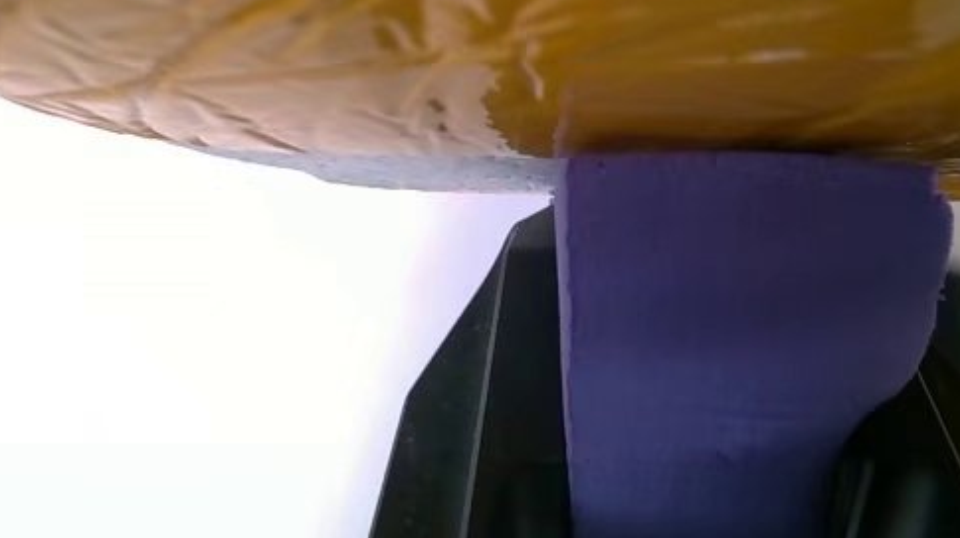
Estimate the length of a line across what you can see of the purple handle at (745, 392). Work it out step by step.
True size ≈ 2.7 cm
Opposite edges: (563, 392), (897, 392)
Apparent size = 897 − 563 = 334 px
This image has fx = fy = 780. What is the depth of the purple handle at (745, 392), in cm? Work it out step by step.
Depth = focal length × true size / apparent size = 780 × 2.7 / 334 = 6.3 cm
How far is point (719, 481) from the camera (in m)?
0.062
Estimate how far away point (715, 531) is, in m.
0.063
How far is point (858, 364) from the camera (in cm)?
6.0
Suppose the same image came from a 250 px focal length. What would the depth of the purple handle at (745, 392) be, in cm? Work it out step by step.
Depth = focal length × true size / apparent size = 250 × 2.7 / 334 = 2.0 cm
